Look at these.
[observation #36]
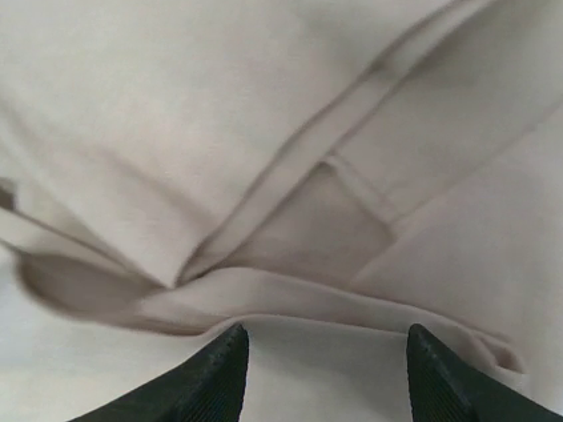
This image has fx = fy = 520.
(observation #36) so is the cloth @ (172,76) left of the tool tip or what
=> Yes.
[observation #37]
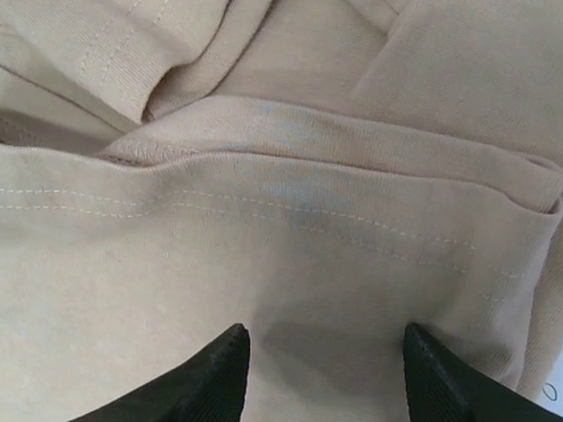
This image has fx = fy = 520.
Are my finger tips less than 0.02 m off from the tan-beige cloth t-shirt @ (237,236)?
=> No.
